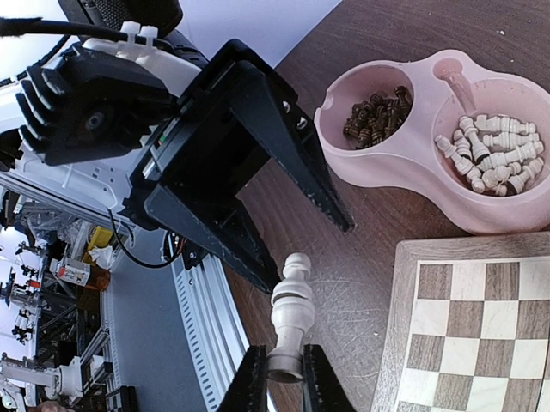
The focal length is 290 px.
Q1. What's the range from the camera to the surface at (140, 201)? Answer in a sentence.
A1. The surface at (140, 201) lies at roughly 435 mm from the camera.

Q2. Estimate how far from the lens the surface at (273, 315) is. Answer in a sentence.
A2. The distance from the camera to the surface at (273, 315) is 105 mm.

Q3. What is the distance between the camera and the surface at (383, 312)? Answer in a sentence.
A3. The z-distance from the camera to the surface at (383, 312) is 261 mm.

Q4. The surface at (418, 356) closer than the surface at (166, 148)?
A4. no

